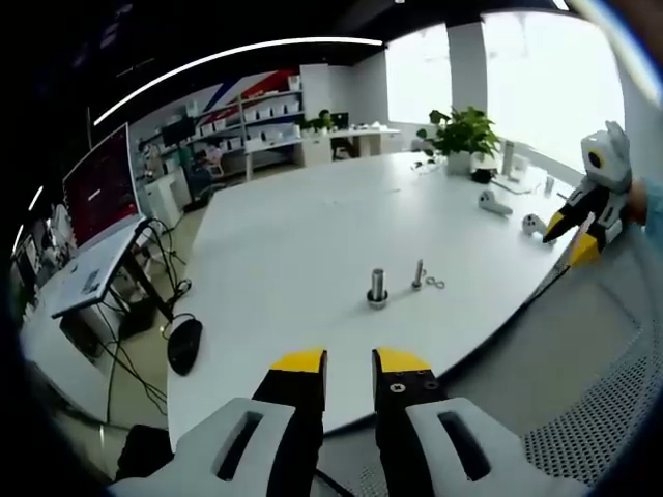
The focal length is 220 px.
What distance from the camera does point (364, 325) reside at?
12.95 inches

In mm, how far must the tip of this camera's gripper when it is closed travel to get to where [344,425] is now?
178

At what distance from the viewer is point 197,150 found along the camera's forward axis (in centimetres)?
447.6

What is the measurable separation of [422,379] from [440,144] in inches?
42.51

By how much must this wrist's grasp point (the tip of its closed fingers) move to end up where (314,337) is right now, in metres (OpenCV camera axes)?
(-0.045, 0.080, 0.193)

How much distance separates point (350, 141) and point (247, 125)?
300.1cm

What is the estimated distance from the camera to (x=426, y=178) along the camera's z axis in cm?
89.5

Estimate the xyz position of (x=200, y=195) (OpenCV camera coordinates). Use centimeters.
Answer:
(-304.6, -119.5, 376.3)

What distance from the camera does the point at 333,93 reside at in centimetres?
492.1

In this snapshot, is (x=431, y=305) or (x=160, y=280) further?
(x=160, y=280)

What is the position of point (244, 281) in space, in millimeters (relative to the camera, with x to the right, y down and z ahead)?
(-217, 62, 435)

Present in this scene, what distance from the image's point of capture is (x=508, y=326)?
0.921 feet

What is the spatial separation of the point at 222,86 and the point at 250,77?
82.1 cm

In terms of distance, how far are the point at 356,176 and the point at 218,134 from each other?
224.67 inches

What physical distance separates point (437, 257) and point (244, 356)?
1.374 ft

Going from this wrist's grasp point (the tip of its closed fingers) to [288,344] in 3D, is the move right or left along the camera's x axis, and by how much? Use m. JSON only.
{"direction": "left", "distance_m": 0.085}

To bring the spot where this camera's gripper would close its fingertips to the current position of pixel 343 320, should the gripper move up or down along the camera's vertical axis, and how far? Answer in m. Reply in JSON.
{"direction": "down", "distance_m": 0.059}

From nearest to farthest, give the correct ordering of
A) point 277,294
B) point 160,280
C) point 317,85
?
1. point 277,294
2. point 160,280
3. point 317,85

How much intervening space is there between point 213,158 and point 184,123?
145.0 centimetres

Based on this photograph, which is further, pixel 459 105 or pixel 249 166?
pixel 249 166

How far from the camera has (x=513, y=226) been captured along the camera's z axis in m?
0.530

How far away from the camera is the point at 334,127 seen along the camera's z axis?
12.445 ft

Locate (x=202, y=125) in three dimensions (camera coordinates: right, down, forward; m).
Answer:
(-3.878, -3.423, 4.266)

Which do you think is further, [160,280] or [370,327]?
[160,280]

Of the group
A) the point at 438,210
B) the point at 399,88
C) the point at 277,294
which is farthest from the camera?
the point at 399,88

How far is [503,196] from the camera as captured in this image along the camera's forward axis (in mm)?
726

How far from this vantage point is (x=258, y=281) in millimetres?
431
